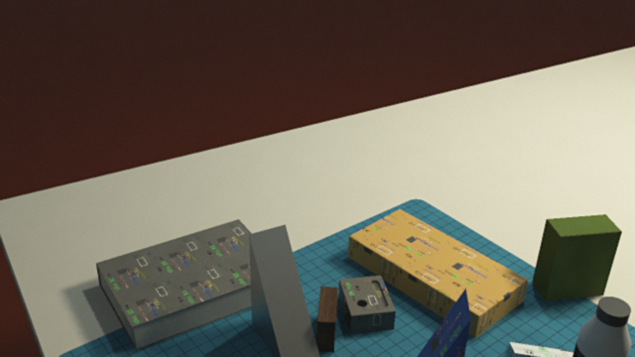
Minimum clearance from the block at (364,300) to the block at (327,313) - 0.4 inches
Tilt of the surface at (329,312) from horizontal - 1 degree
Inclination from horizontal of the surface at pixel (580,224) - 0 degrees
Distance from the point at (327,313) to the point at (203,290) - 6.1 inches
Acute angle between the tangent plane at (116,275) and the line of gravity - 90 degrees
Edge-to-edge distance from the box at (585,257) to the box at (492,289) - 1.0 inches
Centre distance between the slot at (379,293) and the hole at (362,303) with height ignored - 1.1 inches
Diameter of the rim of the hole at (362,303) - 0.5 inches
